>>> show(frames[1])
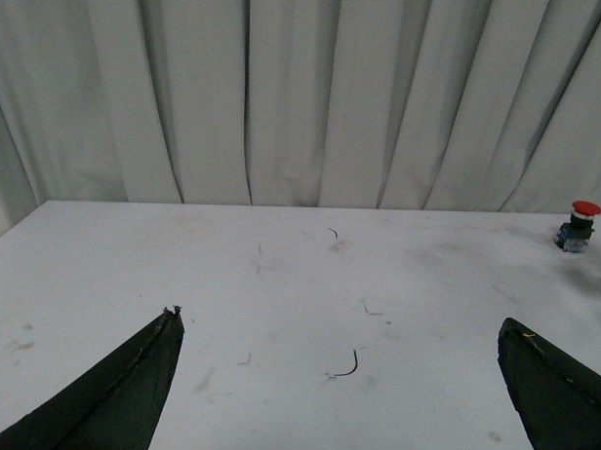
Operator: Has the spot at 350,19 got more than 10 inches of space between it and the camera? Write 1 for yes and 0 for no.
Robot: 1
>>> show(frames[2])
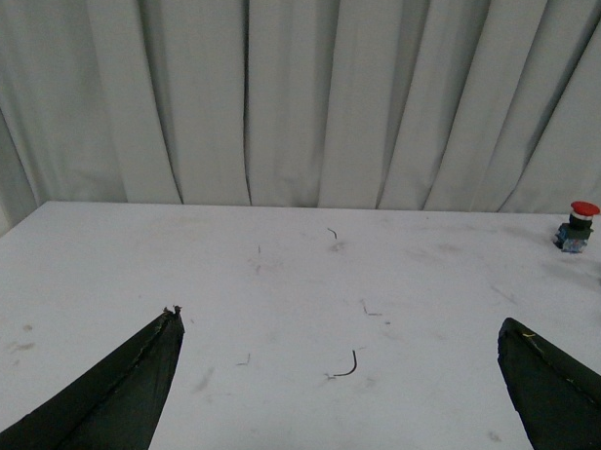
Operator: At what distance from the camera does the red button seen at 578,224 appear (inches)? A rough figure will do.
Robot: 23 inches
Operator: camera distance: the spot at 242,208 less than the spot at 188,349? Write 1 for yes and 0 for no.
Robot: 0
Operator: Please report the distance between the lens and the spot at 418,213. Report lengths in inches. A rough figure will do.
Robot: 28 inches
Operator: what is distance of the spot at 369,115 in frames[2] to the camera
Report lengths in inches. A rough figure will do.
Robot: 23 inches
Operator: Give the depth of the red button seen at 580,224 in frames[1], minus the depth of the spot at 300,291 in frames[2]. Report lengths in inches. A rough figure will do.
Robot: 3 inches
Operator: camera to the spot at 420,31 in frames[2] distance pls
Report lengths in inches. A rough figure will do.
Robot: 21 inches
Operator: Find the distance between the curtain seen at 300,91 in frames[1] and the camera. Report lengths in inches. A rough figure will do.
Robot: 23 inches
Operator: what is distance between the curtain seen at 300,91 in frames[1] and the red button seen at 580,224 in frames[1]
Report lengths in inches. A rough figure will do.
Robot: 19 inches
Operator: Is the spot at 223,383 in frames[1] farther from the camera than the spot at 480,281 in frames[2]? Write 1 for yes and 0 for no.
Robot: 0
